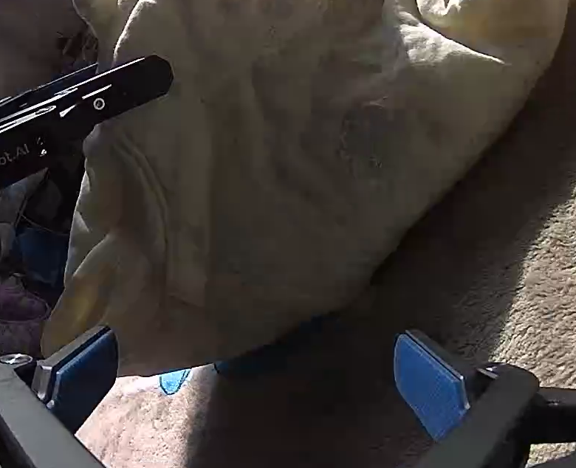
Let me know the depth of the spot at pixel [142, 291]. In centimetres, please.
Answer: Around 21.4 cm
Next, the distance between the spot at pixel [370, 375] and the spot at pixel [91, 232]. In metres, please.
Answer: Around 0.126 m
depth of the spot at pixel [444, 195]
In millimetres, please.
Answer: Around 223 mm
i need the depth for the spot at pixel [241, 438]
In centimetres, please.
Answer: Around 26.5 cm
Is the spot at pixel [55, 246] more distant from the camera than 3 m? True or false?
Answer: False
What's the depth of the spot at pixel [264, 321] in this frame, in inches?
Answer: Around 9.0 in
